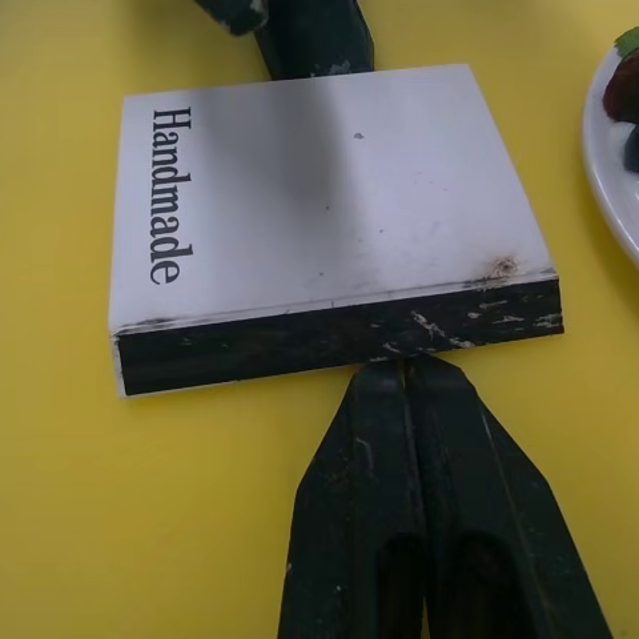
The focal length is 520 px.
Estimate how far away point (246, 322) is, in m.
0.095
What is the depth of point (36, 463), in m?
0.088
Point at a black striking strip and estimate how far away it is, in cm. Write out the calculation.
Pixel: (333, 340)
Edges: (120, 361), (559, 300)
Size in the image = sqrt((559 - 120)^2 + (361 - 300)^2) = 443 px
Real size: about 8.3 cm
Distance = focal length * real size / size in the image = 520 * 8.3 / 443 = 9.7 cm
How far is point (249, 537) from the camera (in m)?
0.083
